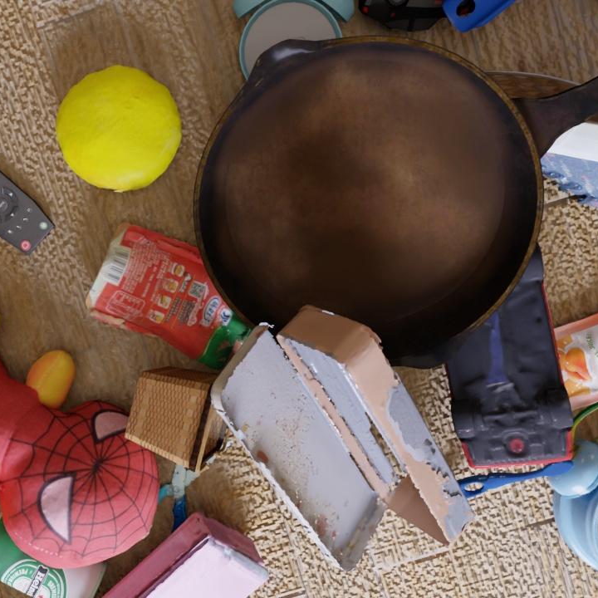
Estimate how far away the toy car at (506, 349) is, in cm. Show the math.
Endpoints: (530, 260), (567, 459)
Real size: about 15.3 cm
Size in the image = sqrt((567 - 530)^2 + (459 - 260)^2) = 202 px
Focal length: about 760 px
Depth = focal length * real size / size in the image = 760 * 15.3 / 202 = 57.6 cm
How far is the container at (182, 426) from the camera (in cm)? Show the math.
Endpoints: (194, 370), (194, 471)
Real size: about 7.6 cm
Size in the image = 471 - 370 = 101 px
Depth = focal length * real size / size in the image = 760 * 7.6 / 101 = 57.2 cm
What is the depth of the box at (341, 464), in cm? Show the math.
Endpoints: (310, 307), (443, 542)
Real size: about 19.0 cm
Size in the image = sqrt((443 - 310)^2 + (542 - 307)^2) = 270 px
Depth = focal length * real size / size in the image = 760 * 19.0 / 270 = 53.5 cm
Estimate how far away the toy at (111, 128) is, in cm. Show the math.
Endpoints: (118, 65), (118, 192)
Real size: about 9.5 cm
Size in the image = 192 - 65 = 127 px
Depth = focal length * real size / size in the image = 760 * 9.5 / 127 = 56.9 cm
